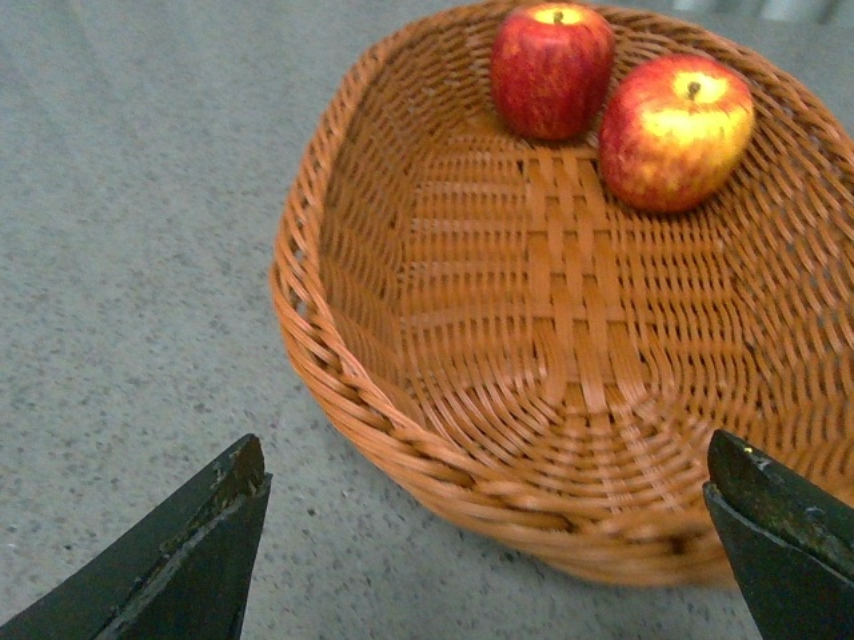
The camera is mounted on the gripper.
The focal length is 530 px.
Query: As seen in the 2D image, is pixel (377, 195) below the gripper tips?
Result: no
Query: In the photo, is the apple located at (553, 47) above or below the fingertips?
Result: above
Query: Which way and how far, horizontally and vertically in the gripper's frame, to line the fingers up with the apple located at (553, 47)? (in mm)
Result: 58mm right, then 58mm up
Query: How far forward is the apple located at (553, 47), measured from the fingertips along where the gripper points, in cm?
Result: roughly 23.7cm
